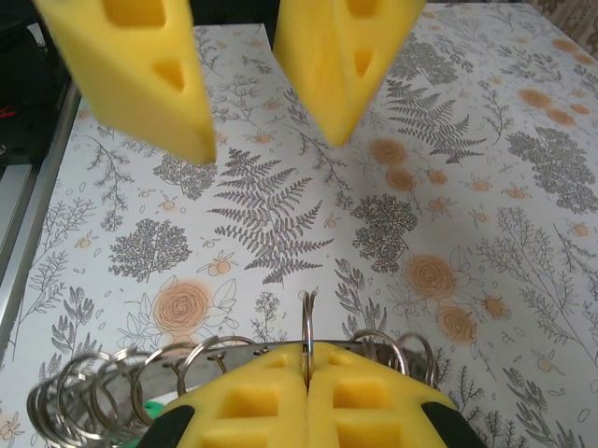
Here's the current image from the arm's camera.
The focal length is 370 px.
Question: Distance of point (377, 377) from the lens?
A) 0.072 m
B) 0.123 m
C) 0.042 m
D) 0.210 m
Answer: A

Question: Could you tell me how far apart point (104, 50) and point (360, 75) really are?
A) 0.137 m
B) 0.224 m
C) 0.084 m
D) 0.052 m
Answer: D

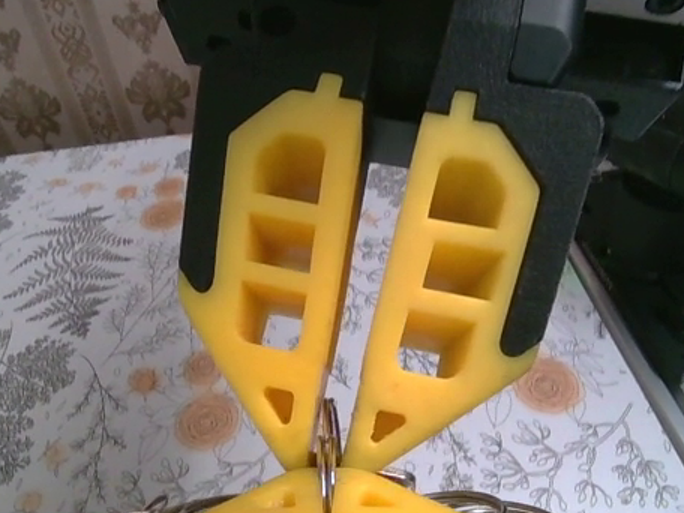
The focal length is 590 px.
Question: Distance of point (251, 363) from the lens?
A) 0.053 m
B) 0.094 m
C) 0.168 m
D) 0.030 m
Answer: B

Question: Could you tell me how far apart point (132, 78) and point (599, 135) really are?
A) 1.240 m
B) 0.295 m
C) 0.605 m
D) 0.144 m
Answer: C

